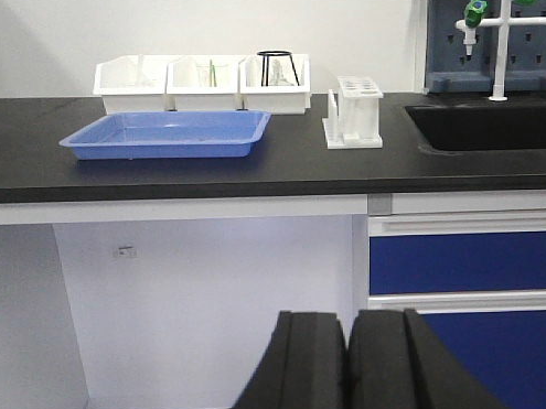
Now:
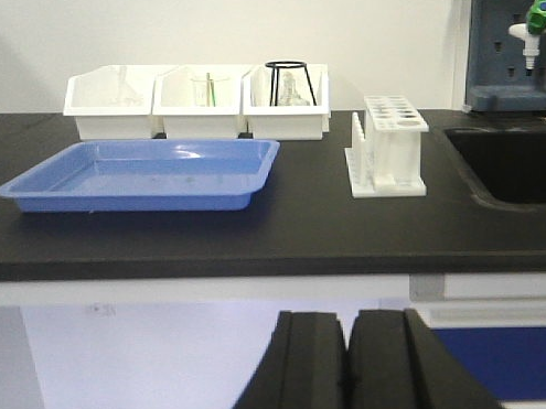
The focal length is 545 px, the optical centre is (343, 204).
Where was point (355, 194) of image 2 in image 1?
[329, 147]
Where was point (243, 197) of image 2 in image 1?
[245, 146]
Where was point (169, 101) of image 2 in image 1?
[179, 83]
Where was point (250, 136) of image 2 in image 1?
[246, 110]
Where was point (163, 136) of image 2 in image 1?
[175, 110]
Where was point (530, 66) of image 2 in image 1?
[468, 53]
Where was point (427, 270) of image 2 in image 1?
[379, 191]
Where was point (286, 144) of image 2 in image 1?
[275, 117]
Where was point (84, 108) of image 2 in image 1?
[110, 89]
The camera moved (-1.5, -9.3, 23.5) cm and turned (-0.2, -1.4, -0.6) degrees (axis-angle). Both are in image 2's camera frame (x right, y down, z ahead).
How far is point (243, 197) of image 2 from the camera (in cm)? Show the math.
Same point in image 1: (245, 146)
Lens distortion: small
Without the rotation = (245, 146) rotated by (0.2, 1.4, 0.6) degrees = (259, 143)
Disparity in y = 143 - 197 = -54 px
Pixels from centre = 143 - 204 = -61 px
Depth = (focal length * move down - pixels from centre * move ahead) / disparity = (545 * (-9.3) - (-61) * 23.5) / (-54) = (-5068.5 - (-1433.5)) / (-54) = -3635 / (-54) = 67.3 cm
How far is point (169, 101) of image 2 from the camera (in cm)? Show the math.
Same point in image 1: (179, 83)
Lens distortion: small
Without the rotation = (179, 83) rotated by (0.2, 1.4, 0.6) degrees = (195, 80)
Disparity in x = 195 - 169 = 26 px
Pixels from centre = 195 - 343 = -148 px
Depth = (focal length * move right - pixels from centre * move ahead) / disparity = (545 * (-1.5) - (-148) * 23.5) / 26 = (-817.5 - (-3478)) / 26 = 2660.5 / 26 = 102.3 cm
